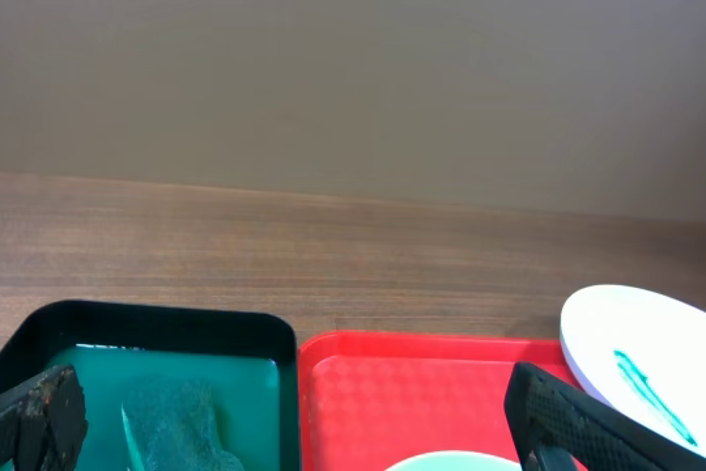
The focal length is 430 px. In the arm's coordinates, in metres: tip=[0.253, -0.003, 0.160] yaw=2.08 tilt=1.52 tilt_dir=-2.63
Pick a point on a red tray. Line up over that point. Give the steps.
Red tray: pixel (426, 391)
Going straight down, the gripper lands: below the image
Offset right in the image ~ 0.118 m
Offset up in the image ~ 0.156 m
Image right, in the arm's axes = (cos(yaw), sin(yaw)) = (cos(2.08), sin(2.08)) = (-0.487, 0.873)
Image up, in the arm's axes = (-sin(yaw), cos(yaw)) = (-0.873, -0.487)
Move = offset right * image right + offset up * image up = 0.118 * (-0.487, 0.873) + 0.156 * (-0.873, -0.487) = (-0.194, 0.027) m
New position = tip + move = (0.253, -0.003) + (-0.194, 0.027) = (0.059, 0.024) m
Length of the move = sqrt((-0.194)**2 + 0.027**2) = 0.196 m
Lined up to begin with (within 0.02 m)? 0.196 >= 0.02, so no
